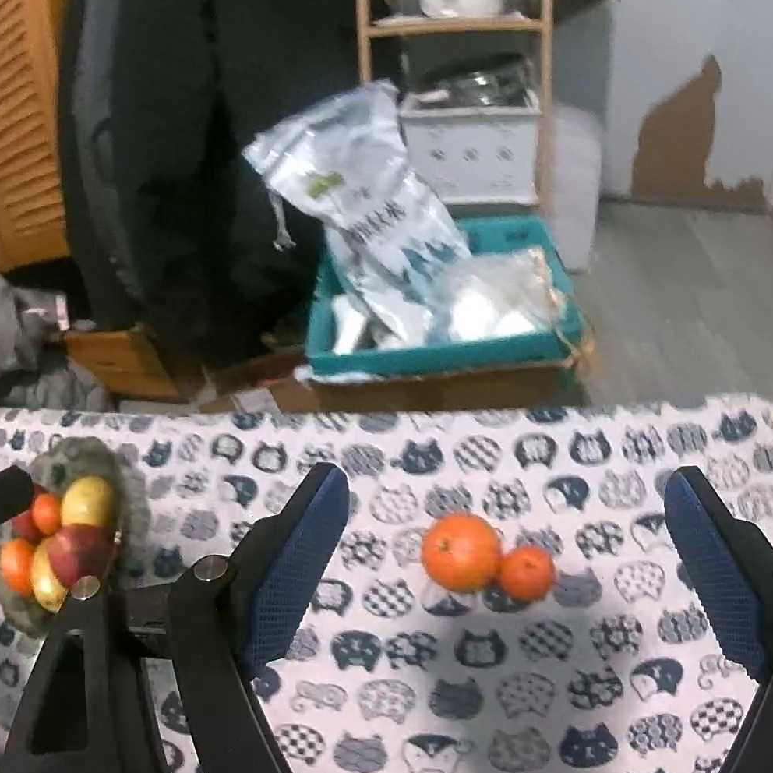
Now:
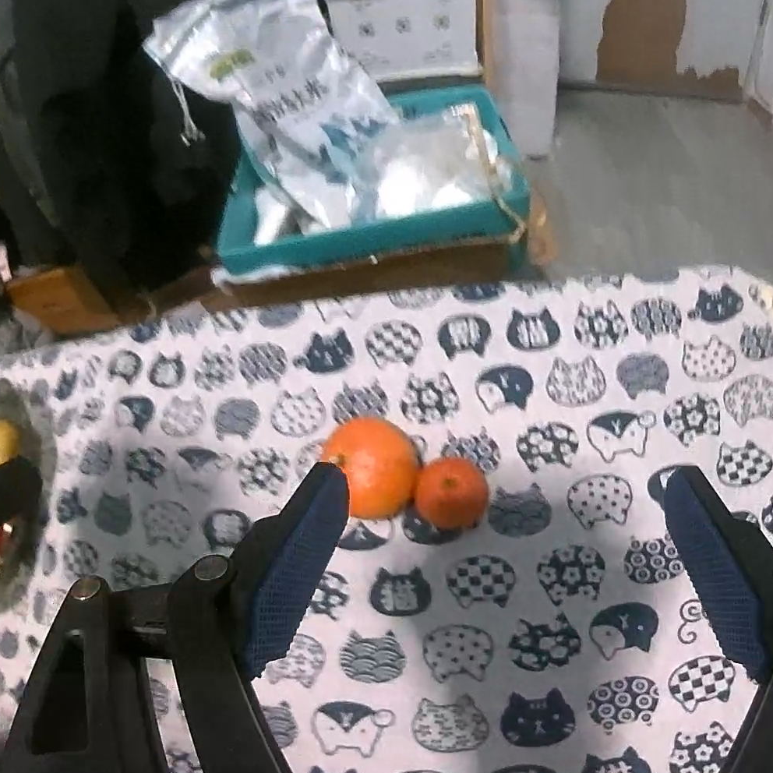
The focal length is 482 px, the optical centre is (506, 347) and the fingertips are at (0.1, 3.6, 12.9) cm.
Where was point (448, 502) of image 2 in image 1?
[525, 580]
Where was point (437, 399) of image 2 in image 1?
[513, 500]
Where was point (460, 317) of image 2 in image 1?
[532, 435]
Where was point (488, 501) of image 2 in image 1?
[554, 580]
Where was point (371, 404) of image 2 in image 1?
[458, 502]
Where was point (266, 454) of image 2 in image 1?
[366, 537]
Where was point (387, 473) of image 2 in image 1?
[480, 556]
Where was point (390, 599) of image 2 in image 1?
[472, 654]
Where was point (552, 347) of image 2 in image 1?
[604, 462]
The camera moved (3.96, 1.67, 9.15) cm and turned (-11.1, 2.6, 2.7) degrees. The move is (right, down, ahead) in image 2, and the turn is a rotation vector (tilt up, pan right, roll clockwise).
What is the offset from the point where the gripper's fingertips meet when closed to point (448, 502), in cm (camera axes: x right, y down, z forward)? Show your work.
Match in image 1: (525, 580)
Lens distortion: too large to triangulate
Depth ≈ 26.6 cm
Right of the camera ≈ -3.4 cm
Down from the camera ≈ 8.9 cm
Offset = (right, down, depth) − fingertips = (-3.4, 8.9, 26.6) − (0.1, 3.6, 12.9) = (-3.5, 5.3, 13.7) cm
Between the fingers? no
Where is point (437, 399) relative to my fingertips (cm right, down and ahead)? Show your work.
Match in image 1: (513, 500)
Lens distortion: small
Without the rotation = (513, 500) rotated by (11.1, -2.6, -2.7) degrees = (496, 402)
Disparity in x = 496 − 437 = 59 px
Pixels from centre = 496 − 506 = -10 px
Depth = (focal length × move right − pixels from centre × move ahead) / disparity = (482 × 3.96 − (-10) × 9.15) / 59 = (1908.72 − (-91.5)) / 59 = 2000.22 / 59 = 33.9 cm
Right of the camera = (x − centre x) × depth / focal length = (437 − 506) × 33.9 / 482 = -4.9 cm
Down from the camera = (y − centre y) × depth / focal length = (399 − 347) × 33.9 / 482 = 3.7 cm
Offset = (right, down, depth) − fingertips = (-4.9, 3.7, 33.9) − (0.1, 3.6, 12.9) = (-5.0, 0.1, 21.0) cm
Between the fingers? no
